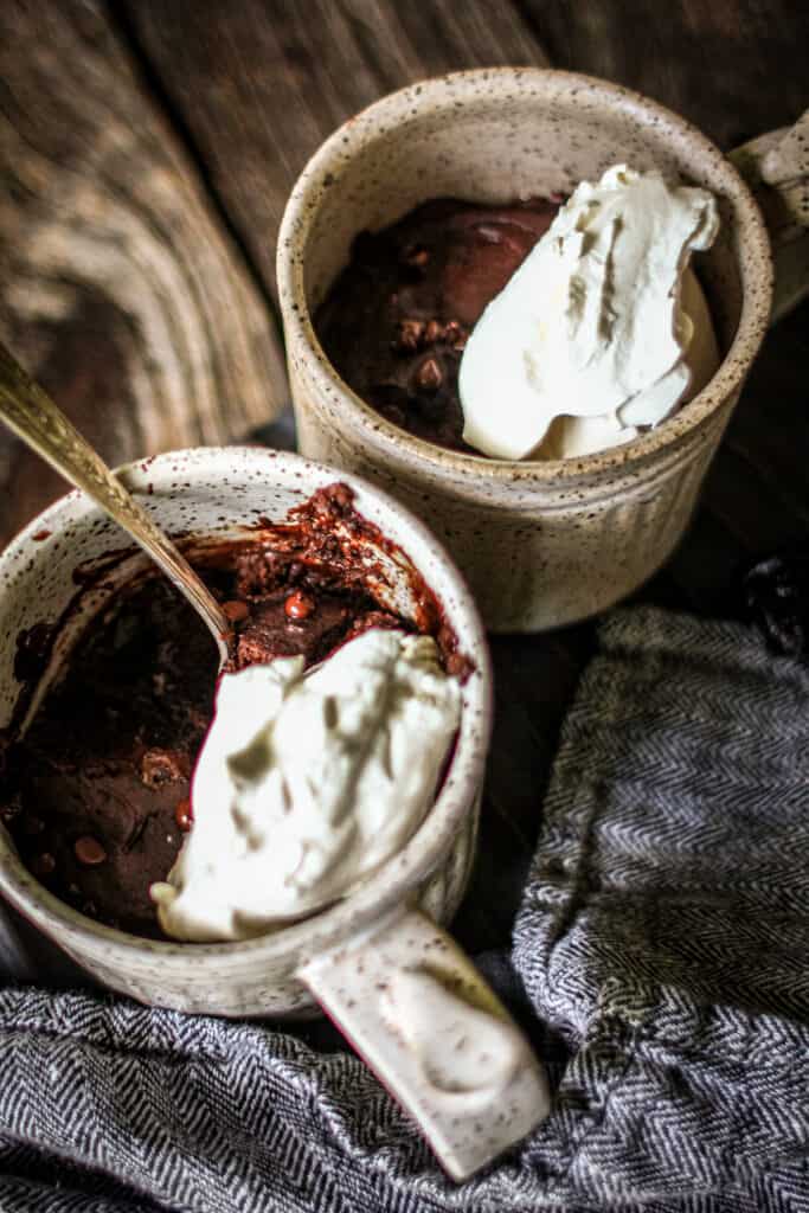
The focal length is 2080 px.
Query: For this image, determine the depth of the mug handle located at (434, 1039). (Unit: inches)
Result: Approximately 13.6 in.
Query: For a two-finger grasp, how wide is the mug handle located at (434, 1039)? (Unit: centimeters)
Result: 2.4 cm
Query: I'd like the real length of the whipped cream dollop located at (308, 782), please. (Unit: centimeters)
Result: I'd guess 6.9 cm.
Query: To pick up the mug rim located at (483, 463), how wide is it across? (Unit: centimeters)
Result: Around 9.6 cm across.
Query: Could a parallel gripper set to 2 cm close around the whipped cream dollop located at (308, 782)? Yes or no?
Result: no
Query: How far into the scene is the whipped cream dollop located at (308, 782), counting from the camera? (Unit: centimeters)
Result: 36.2 cm, roughly.
